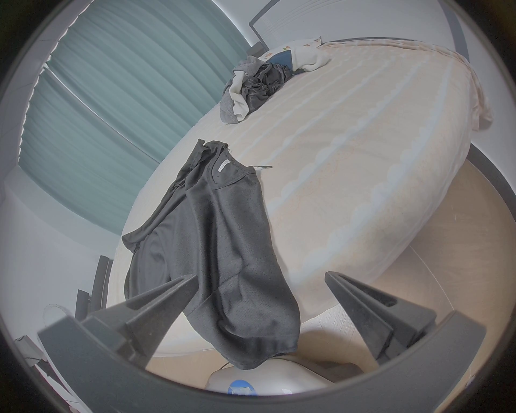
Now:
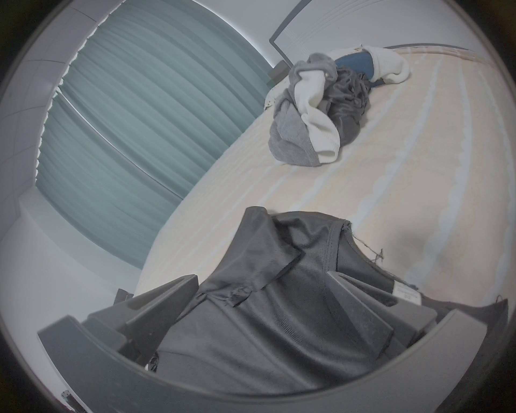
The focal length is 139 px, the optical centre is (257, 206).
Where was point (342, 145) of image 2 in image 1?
[250, 111]
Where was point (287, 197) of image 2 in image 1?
[220, 138]
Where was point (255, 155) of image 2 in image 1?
[216, 121]
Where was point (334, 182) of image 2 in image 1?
[238, 128]
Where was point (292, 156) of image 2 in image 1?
[226, 118]
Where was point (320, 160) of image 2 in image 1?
[238, 119]
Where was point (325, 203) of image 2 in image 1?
[231, 136]
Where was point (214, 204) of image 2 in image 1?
[185, 154]
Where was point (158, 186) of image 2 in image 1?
[137, 152]
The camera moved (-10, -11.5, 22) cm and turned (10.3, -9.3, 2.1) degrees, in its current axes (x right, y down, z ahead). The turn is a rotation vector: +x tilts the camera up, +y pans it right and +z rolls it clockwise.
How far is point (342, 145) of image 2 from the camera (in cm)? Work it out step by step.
Same point in image 1: (250, 111)
Lens distortion: too large to triangulate
Depth: about 19.0 cm
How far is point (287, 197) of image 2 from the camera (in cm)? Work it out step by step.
Same point in image 1: (220, 138)
Lens distortion: too large to triangulate
Depth: about 21.7 cm
